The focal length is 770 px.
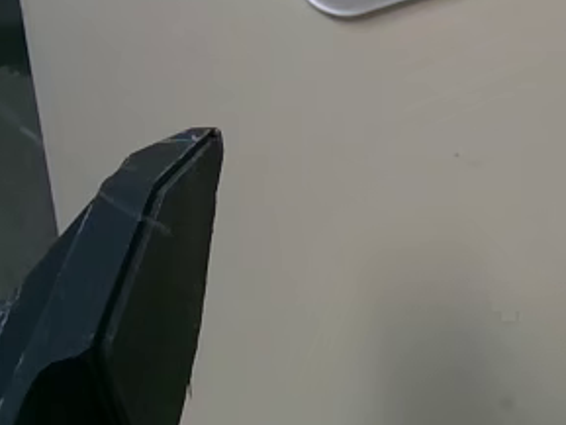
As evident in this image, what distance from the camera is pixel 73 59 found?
0.249 meters

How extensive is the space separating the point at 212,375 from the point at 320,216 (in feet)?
0.170

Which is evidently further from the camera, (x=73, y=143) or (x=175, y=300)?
(x=73, y=143)

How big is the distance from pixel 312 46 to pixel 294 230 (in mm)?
56

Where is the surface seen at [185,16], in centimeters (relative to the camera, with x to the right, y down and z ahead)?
(-3.1, -6.2, 24.2)

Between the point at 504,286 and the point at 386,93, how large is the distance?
0.064 m

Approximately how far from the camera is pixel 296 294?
0.218 meters

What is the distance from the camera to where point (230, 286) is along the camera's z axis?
22.4 centimetres

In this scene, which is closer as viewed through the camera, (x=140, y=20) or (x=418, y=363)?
(x=418, y=363)

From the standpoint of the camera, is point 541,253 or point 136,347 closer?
point 136,347

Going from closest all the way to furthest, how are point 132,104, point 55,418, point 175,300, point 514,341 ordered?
point 55,418 < point 175,300 < point 514,341 < point 132,104

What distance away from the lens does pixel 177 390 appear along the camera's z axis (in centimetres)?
10.4

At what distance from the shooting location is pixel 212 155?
118mm

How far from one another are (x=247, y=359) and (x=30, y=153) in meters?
1.014

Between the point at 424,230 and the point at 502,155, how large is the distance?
30mm

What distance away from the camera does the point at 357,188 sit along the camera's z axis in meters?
0.219

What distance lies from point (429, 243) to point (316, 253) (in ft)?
0.104

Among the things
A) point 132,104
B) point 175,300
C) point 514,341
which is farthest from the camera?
point 132,104

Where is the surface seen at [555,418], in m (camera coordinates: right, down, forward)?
(0.069, 0.052, 0.196)

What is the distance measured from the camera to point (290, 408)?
214 mm

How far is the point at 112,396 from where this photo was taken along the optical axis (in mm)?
83

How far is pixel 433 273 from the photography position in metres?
0.210

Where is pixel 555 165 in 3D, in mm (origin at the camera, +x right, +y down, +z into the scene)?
(75, -13, 206)
